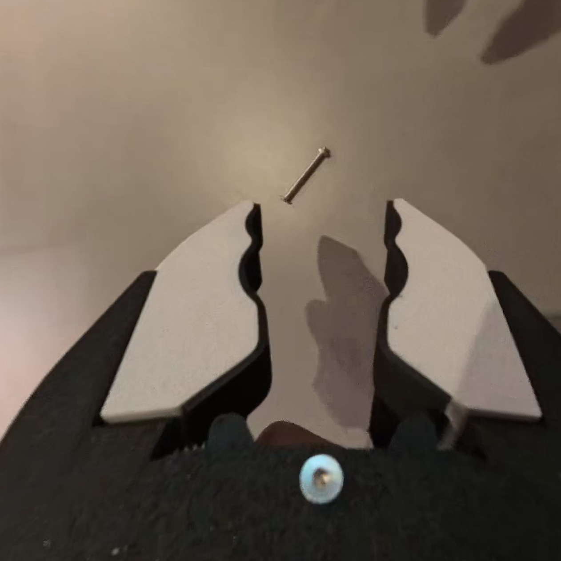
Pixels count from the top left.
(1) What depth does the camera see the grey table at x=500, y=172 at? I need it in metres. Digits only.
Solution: 0.157
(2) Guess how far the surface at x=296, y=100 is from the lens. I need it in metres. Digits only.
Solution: 0.184
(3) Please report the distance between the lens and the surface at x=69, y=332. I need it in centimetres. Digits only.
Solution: 24.0
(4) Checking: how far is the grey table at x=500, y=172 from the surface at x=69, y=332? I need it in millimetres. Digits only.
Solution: 259
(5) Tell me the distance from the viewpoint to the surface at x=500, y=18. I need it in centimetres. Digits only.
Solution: 14.8
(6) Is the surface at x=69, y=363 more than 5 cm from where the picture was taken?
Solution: yes
